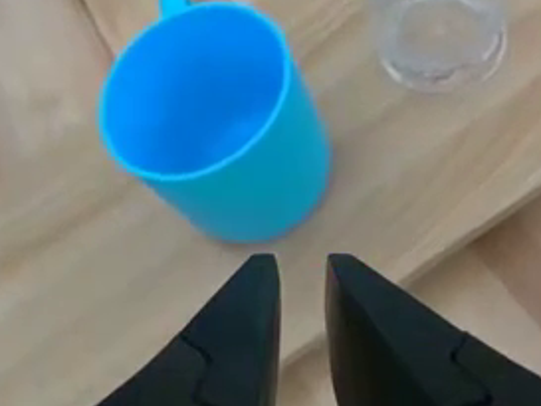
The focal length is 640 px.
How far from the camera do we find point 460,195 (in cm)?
31.0

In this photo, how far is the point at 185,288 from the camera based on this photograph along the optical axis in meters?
0.335

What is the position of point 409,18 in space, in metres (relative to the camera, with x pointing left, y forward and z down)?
(-0.062, 0.286, -0.083)

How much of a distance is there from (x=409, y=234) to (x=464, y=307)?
54mm

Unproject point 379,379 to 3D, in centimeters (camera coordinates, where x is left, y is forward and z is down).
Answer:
(-1.3, 8.1, 2.2)

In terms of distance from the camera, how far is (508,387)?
0.066m

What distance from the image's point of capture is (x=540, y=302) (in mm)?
321

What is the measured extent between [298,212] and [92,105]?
0.224 m

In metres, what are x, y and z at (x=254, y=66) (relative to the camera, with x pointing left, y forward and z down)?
(0.008, 0.312, -0.067)

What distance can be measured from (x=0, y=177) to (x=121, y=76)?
23.0 centimetres

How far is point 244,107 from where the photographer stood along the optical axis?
346 mm

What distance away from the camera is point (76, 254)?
0.364 metres

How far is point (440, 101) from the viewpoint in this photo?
332mm

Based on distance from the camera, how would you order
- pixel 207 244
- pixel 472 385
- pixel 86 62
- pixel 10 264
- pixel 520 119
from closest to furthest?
pixel 472 385
pixel 520 119
pixel 207 244
pixel 10 264
pixel 86 62

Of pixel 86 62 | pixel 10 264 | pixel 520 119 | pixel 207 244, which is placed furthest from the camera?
pixel 86 62

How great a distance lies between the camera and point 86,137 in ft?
1.303

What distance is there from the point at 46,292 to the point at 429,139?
0.734ft

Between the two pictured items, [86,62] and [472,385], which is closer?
[472,385]

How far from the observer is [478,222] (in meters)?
0.302

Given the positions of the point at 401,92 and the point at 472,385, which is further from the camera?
the point at 401,92

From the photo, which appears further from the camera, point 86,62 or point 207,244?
point 86,62

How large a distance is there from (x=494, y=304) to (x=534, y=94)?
10.6cm

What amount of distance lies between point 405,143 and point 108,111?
14.9cm
